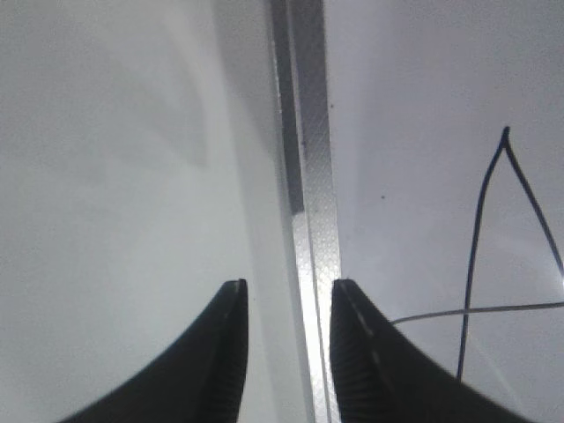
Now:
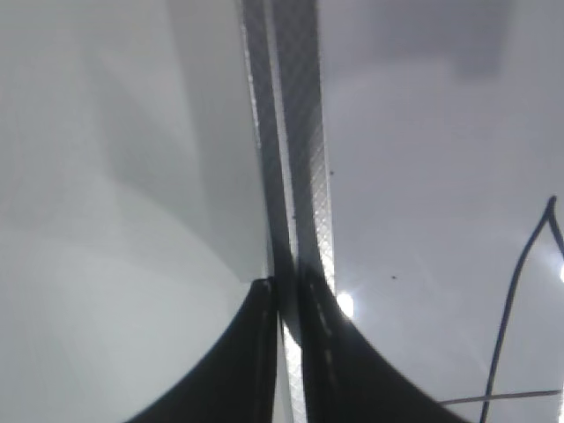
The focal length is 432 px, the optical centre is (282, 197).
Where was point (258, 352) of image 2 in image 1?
on the gripper
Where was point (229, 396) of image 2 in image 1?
on the gripper
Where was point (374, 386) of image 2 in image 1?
on the gripper
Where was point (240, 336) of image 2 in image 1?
on the gripper
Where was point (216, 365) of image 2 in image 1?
on the gripper
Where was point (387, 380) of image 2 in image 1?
on the gripper
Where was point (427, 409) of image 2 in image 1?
on the gripper
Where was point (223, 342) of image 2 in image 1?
on the gripper
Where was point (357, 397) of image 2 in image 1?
on the gripper
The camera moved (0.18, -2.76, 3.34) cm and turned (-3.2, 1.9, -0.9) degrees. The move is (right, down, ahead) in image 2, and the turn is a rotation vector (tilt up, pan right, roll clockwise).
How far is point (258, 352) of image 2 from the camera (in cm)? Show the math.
In image 1: it moves with the camera, so can't triangulate
Depth by eye ≈ 8.4 cm
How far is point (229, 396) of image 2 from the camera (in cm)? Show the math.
In image 1: it moves with the camera, so can't triangulate
Depth by eye ≈ 6.8 cm
